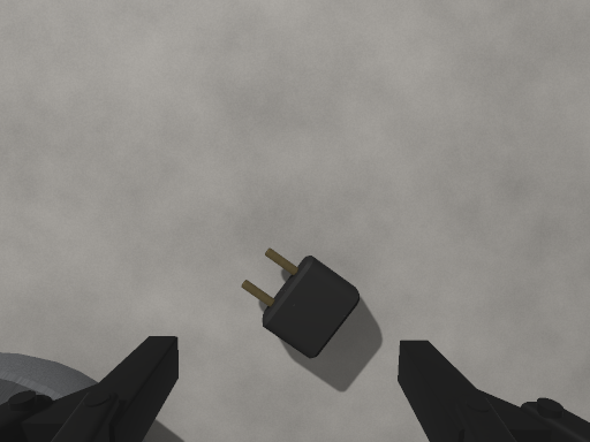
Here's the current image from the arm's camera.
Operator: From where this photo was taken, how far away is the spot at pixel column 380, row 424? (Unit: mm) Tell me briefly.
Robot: Estimated at 188 mm.
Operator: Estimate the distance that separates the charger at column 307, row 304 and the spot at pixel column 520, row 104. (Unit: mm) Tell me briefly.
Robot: Somewhere around 140 mm.
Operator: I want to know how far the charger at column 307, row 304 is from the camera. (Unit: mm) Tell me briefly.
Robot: Roughly 160 mm.
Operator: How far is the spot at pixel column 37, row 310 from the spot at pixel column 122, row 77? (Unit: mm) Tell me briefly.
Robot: Looks like 121 mm.
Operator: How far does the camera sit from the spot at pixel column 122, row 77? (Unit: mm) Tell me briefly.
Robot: Roughly 164 mm.
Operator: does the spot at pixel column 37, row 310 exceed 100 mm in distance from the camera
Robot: Yes.
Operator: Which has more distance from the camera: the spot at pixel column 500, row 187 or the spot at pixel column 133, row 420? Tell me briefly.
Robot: The spot at pixel column 500, row 187, by depth.
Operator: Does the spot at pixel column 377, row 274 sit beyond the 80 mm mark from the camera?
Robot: Yes.
